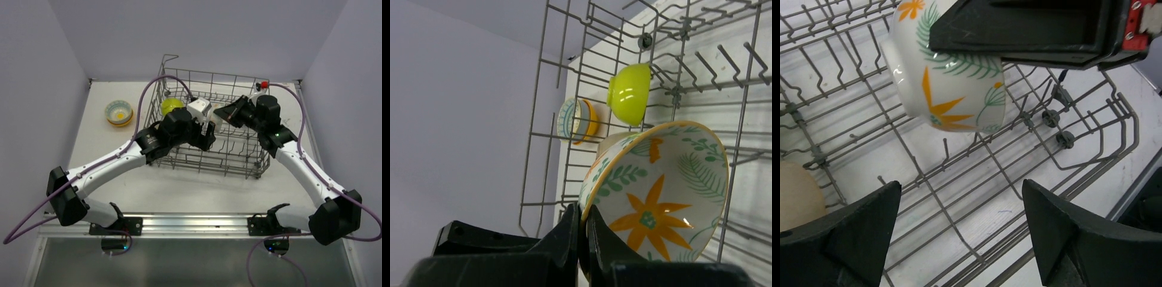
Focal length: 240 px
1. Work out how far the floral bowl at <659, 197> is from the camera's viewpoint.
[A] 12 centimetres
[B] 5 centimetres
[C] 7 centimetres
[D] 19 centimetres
D
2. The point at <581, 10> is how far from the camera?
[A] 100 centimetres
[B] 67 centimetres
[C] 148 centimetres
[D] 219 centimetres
B
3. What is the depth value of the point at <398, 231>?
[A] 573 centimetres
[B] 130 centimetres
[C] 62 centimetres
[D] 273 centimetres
C
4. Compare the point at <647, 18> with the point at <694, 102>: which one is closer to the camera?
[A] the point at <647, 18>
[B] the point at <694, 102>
B
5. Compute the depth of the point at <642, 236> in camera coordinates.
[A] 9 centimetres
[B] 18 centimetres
B
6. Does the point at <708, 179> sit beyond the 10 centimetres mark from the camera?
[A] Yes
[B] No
A
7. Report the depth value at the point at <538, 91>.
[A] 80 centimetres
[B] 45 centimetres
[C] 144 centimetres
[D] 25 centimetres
A
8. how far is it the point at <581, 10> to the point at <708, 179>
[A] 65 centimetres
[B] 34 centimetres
A
